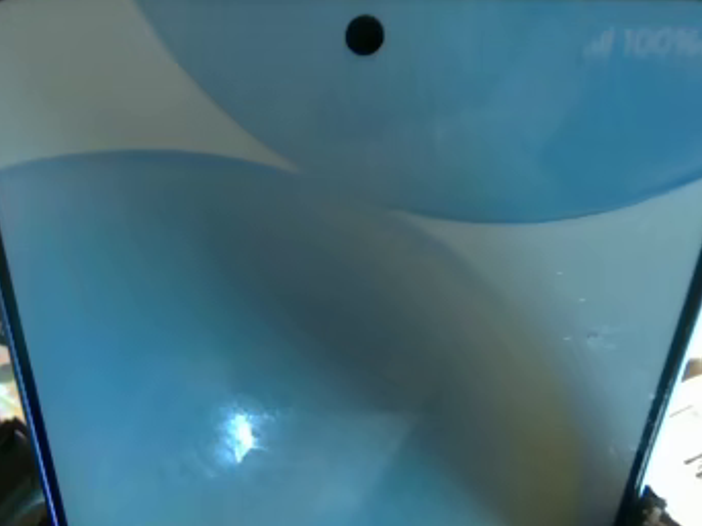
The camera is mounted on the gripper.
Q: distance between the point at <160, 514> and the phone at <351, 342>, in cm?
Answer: approx 3.6 cm
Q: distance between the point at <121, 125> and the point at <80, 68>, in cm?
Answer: approx 0.6 cm
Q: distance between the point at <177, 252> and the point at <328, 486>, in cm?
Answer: approx 3.6 cm
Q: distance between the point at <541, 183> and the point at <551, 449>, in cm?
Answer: approx 3.4 cm
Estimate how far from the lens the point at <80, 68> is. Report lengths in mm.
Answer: 62 mm from the camera.
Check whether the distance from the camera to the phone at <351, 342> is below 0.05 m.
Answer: Nope
